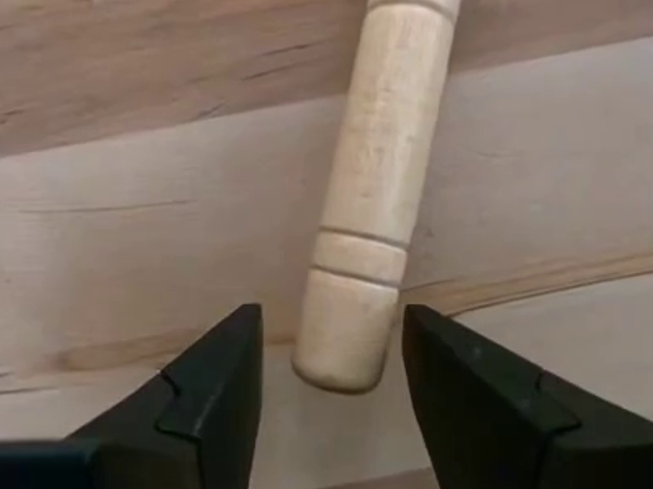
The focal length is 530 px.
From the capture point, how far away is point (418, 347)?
96 mm

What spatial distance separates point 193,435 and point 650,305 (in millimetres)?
115

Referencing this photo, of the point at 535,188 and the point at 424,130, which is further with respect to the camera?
the point at 535,188

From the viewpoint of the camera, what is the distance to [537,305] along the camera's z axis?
12.6cm

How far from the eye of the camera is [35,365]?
11.9cm

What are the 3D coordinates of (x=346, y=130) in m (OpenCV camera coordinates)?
(0.004, -0.022, 0.101)

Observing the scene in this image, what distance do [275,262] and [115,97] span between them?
5.0 centimetres

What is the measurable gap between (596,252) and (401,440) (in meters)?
0.06

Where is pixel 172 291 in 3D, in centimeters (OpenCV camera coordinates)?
(-3.5, 1.1, 11.9)

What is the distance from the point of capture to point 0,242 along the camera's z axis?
0.373 feet

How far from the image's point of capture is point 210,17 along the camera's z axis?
11.0cm

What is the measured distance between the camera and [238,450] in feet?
0.26

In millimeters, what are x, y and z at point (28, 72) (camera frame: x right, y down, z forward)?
(-64, -37, 109)

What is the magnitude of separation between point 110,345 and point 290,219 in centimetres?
5.1

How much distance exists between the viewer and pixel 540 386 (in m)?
0.07

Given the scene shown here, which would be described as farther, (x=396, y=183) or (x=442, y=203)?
(x=442, y=203)

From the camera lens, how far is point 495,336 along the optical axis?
12.7 centimetres

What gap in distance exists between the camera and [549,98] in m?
0.12

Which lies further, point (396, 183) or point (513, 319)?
point (513, 319)

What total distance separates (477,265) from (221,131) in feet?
0.21

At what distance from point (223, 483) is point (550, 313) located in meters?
0.09
